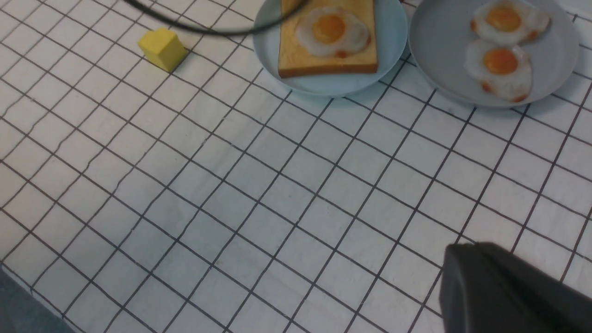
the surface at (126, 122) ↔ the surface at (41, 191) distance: 12 centimetres
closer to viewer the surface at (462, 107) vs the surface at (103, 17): the surface at (462, 107)
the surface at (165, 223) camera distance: 45 centimetres
